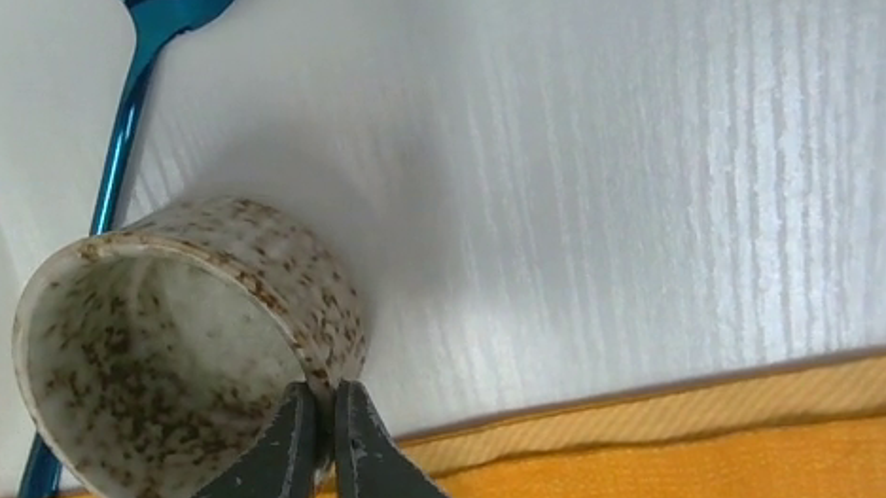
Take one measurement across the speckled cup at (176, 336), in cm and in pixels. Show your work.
Actual size ≈ 7.3 cm
Edge pixels: (42, 432), (316, 237)
Size in the image = √((316 − 42)² + (432 − 237)²) = 336 px
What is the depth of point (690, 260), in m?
0.150
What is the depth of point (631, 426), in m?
0.168
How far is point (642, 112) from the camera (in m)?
0.141
